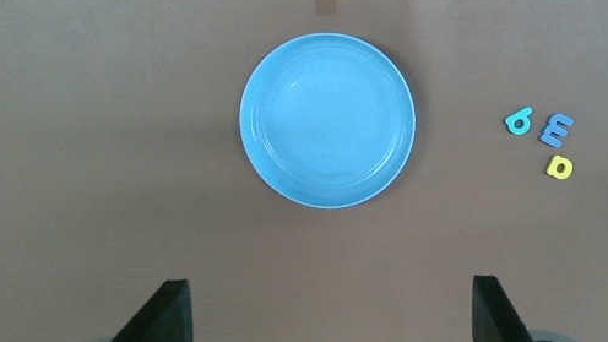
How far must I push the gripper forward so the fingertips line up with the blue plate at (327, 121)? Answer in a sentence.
The forward distance from the fingertips along the approach axis to the blue plate at (327, 121) is 38.7 centimetres.
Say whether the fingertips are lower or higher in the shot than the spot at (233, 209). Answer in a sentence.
In the shot, the fingertips appear lower than the spot at (233, 209).
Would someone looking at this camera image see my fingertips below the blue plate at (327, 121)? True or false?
True.
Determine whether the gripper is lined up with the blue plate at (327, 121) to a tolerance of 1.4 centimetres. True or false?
false
